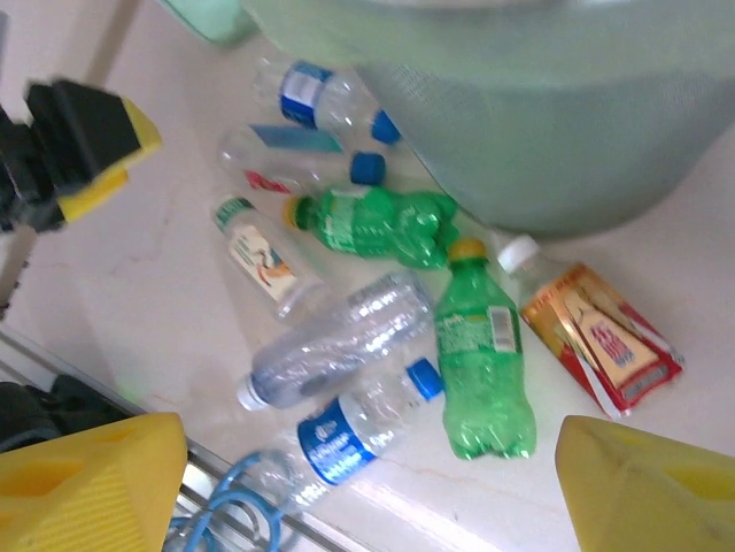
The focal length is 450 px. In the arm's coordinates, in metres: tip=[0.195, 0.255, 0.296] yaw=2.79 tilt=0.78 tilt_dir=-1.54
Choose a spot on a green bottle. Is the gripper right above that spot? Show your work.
Green bottle: at (371, 223)
Spot straight below the gripper: (484, 405)
Gap right in the image ≈ -0.078 m
Gap up in the image ≈ 0.133 m
Image right, in the arm's axes = (cos(yaw), sin(yaw)) = (cos(2.79), sin(2.79)) = (-0.939, 0.344)
Image up, in the arm's axes = (-sin(yaw), cos(yaw)) = (-0.344, -0.939)
Move = gap right * image right + gap up * image up = -0.078 * (-0.939, 0.344) + 0.133 * (-0.344, -0.939) = (0.027, -0.152) m
Goal = tip + move = (0.195, 0.255) + (0.027, -0.152) = (0.222, 0.103) m
Distance to move = sqrt(0.027^2 + (-0.152)^2) = 0.154 m
Lined up (within 0.02 m)? 0.154 >= 0.02, so no
